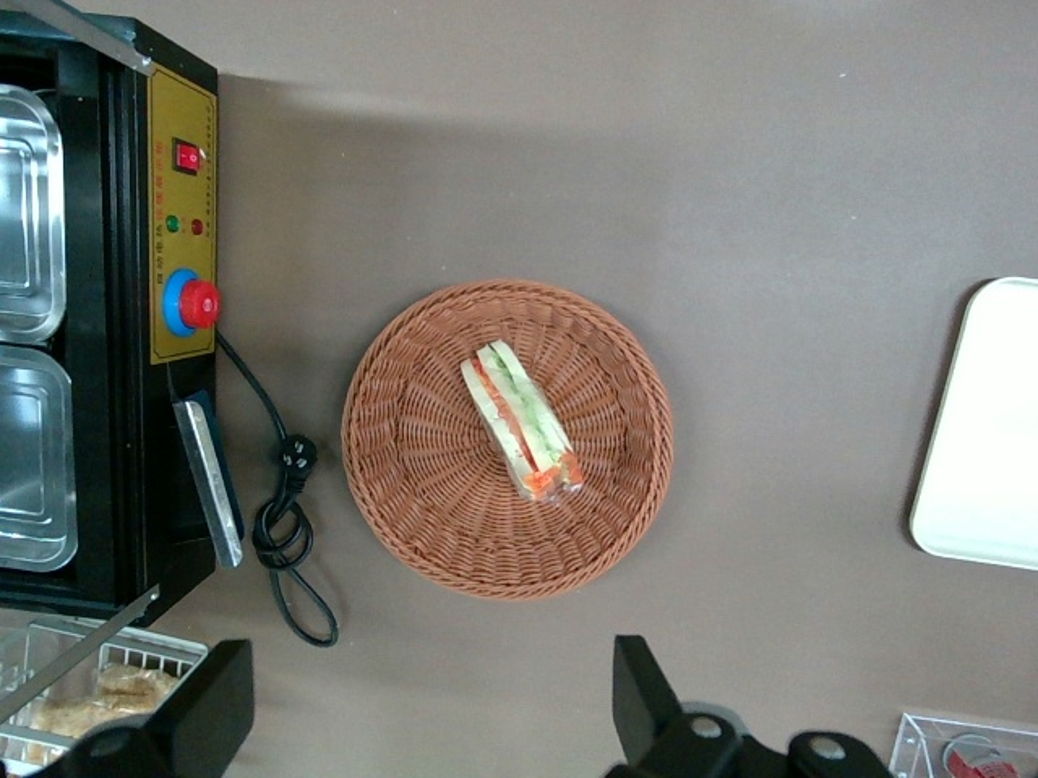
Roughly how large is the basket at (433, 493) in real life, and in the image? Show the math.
True span ≈ 29.4 cm
Edges: (343, 440), (672, 440)
Span in the image = 672 - 343 = 329 px
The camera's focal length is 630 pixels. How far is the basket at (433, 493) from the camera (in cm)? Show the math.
Distance from the camera = focal length × true span / span in the image = 630 × 29.4 / 329 = 56.3 cm
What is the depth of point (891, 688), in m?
0.635
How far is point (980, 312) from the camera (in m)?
0.560
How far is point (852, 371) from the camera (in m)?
0.580
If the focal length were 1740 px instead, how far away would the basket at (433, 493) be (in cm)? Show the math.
Distance from the camera = focal length × true span / span in the image = 1740 × 29.4 / 329 = 155.5 cm
